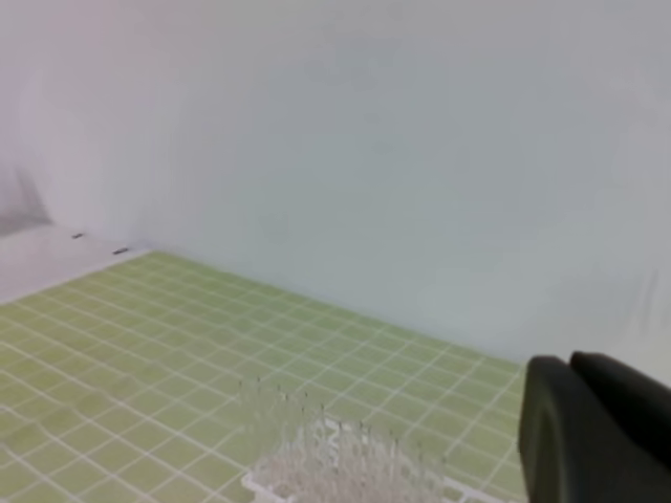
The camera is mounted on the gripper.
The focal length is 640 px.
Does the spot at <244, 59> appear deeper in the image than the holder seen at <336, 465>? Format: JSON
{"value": true}
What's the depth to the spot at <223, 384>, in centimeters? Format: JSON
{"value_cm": 75.4}
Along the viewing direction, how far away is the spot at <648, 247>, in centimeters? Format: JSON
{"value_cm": 65.8}
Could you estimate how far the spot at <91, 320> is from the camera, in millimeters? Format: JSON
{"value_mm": 918}
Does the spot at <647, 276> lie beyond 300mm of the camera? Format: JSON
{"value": true}
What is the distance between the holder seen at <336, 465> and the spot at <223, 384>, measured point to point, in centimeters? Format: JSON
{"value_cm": 25.9}
